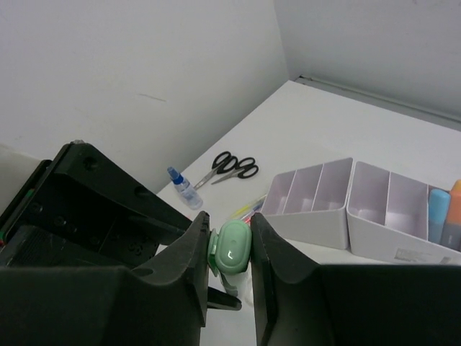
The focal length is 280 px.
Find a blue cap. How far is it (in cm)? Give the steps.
Location: (439, 198)
Edges: (433, 222), (441, 190)
Span in the image = √((441 − 433)² + (222 − 190)²) = 33 px
True span ≈ 4.5 cm
Distance from the camera = focal length × true span ÷ span in the image = 280 × 4.5 ÷ 33 = 38.2 cm
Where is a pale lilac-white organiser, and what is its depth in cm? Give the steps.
Location: (330, 203)
Edges: (356, 254), (377, 167)
Span in the image = √((377 − 356)² + (254 − 167)²) = 89 px
True span ≈ 14.3 cm
Distance from the camera = focal length × true span ÷ span in the image = 280 × 14.3 ÷ 89 = 45.0 cm
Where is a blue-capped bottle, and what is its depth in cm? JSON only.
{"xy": [183, 187], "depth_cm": 58.5}
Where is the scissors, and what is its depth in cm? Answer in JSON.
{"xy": [226, 162], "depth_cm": 69.3}
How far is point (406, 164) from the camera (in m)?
0.54
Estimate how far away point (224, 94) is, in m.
0.82
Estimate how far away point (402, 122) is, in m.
0.60
